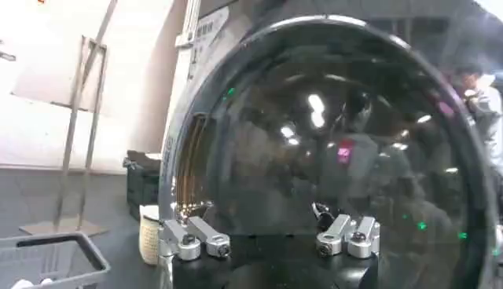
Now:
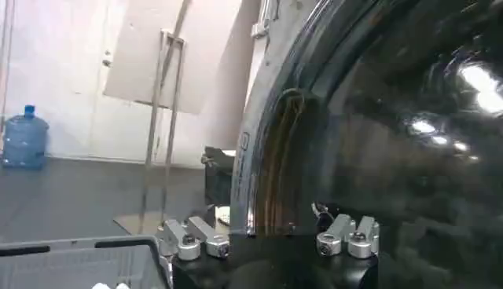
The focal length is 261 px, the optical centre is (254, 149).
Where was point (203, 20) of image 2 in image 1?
[128, 29]
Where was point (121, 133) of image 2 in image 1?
[23, 135]
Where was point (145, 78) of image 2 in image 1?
[63, 80]
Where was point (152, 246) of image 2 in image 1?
[81, 241]
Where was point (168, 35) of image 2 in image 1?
[91, 40]
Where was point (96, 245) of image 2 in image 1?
[18, 244]
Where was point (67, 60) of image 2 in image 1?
out of view
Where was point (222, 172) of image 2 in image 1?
[145, 174]
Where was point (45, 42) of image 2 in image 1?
out of view
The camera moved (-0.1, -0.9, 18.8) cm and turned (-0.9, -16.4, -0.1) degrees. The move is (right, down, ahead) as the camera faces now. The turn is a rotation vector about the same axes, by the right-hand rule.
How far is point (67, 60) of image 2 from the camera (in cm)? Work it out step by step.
In image 1: out of view, so can't triangulate
Depth by eye ~ 223.9 cm
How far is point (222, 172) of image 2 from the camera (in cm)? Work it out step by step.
In image 1: (145, 174)
Lens distortion: small
With the camera's turn undone = (145, 174) rotated by (0.9, 16.4, 0.1) degrees = (225, 168)
Parallax in y = 168 - 172 = -4 px, too small to triangulate
Depth by eye ~ 138.6 cm
